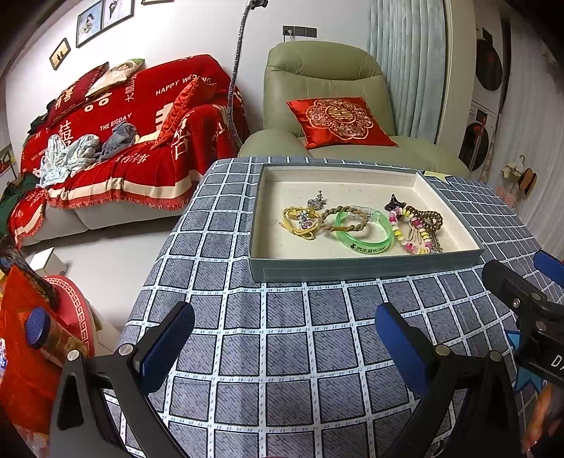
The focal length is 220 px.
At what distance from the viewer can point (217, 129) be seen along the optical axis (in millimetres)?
730

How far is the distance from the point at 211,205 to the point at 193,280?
13.1 centimetres

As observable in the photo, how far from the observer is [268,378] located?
0.144m

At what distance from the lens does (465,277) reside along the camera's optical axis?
0.204 m

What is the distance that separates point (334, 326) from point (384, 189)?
0.901 ft

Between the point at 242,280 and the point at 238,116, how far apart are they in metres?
1.250

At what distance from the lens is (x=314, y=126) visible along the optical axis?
832 mm

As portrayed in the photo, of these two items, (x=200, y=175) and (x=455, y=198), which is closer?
(x=455, y=198)

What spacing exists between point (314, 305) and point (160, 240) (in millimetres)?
1112

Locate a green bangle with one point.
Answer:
(366,246)

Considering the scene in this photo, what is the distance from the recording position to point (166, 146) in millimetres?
802

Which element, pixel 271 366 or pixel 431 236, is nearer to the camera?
pixel 271 366

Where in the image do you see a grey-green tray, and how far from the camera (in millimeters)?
(363, 270), 200 millimeters

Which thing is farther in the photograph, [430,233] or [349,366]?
[430,233]

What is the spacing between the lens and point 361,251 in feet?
0.767

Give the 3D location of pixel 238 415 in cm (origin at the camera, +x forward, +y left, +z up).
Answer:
(12.0, 3.4, -12.9)

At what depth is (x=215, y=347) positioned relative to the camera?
0.532ft

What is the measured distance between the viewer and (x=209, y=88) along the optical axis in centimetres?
84.3

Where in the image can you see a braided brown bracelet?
[344,217]

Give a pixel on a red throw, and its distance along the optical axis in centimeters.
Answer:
[132,167], 77.0 centimeters

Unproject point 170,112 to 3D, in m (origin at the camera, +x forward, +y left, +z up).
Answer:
(0.798, 0.544, 0.610)
